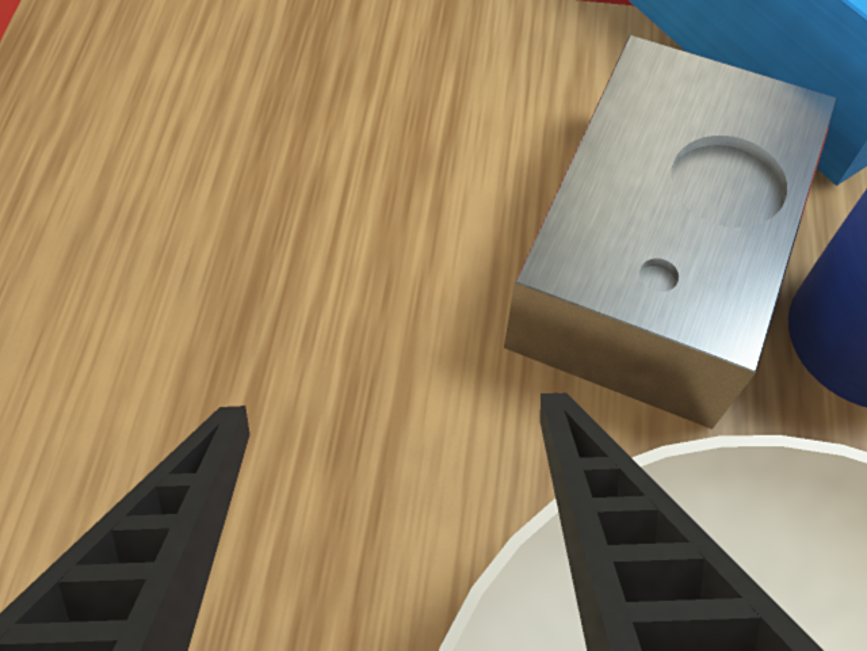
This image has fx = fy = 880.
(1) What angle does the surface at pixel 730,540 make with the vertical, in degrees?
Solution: 51°
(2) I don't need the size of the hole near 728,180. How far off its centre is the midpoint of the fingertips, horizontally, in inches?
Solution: 6 inches
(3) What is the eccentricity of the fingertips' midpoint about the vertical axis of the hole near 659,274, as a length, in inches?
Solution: 4 inches
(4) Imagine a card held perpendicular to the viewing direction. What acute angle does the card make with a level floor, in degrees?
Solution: 28°
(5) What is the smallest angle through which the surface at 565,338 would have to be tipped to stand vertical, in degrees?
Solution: 0°
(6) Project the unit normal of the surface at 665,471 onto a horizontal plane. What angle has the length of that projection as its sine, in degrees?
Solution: 70°
